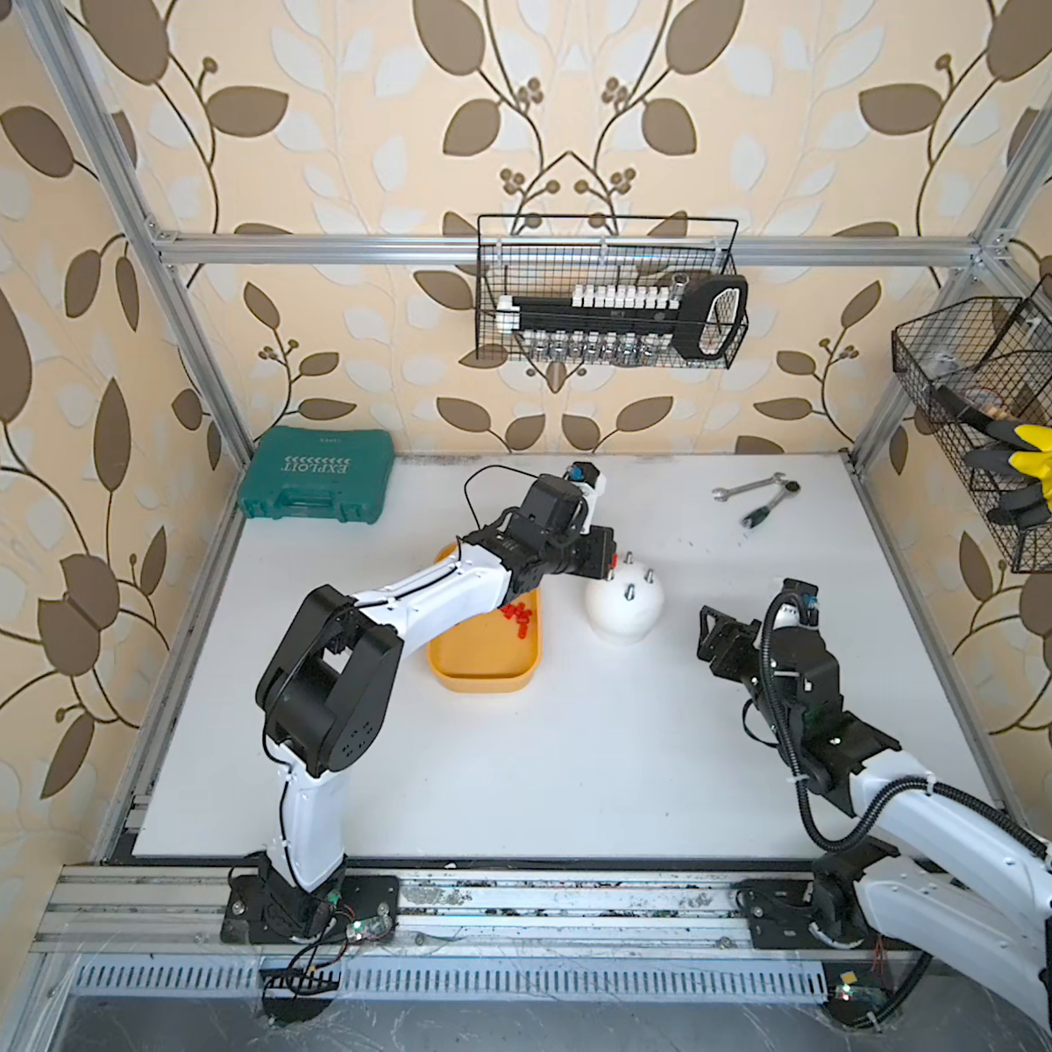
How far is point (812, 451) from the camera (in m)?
1.26
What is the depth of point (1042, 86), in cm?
79.4
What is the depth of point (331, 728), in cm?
50.4
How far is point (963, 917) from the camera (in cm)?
54.2
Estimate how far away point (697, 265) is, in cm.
94.4
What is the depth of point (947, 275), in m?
0.97
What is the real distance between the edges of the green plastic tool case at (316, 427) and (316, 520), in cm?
19.8
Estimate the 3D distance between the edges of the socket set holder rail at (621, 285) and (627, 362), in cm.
10.8
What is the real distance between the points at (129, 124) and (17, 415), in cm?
41.6
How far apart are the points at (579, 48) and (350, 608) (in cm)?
70.9
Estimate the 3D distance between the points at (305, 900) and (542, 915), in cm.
28.5
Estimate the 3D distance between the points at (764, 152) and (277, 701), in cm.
88.6
